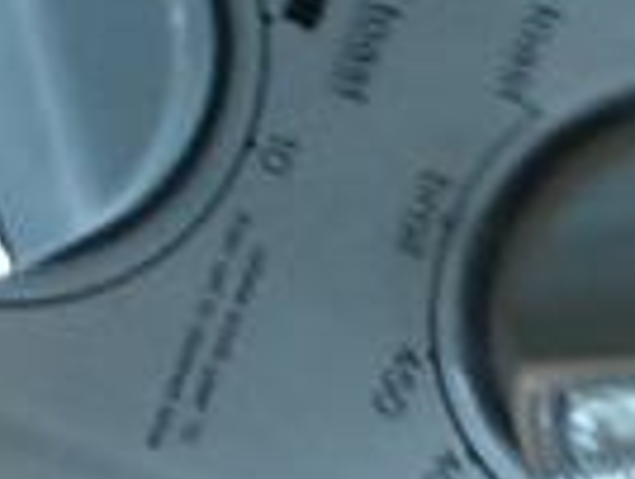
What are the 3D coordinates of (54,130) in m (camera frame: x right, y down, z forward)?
(-0.020, -0.008, 0.114)

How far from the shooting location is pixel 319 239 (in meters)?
0.120

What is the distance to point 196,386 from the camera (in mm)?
125

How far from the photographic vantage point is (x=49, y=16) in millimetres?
113

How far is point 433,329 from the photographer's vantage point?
120 mm

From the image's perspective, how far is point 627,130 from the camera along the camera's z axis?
0.373 feet

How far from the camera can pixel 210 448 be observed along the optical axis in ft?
0.413

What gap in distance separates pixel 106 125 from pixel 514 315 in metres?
0.035

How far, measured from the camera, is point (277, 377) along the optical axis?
12.3 cm

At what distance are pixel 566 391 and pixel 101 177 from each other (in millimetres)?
40

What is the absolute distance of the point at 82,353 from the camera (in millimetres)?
126

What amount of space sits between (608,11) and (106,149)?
0.041 m

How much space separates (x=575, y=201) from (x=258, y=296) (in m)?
0.028

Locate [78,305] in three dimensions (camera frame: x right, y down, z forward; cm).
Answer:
(-2.0, 0.5, 12.5)

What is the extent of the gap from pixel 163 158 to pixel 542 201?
1.21 inches

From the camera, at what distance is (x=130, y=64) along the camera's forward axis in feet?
0.378

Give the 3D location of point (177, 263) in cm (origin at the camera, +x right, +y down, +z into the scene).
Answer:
(-1.2, 0.2, 12.3)
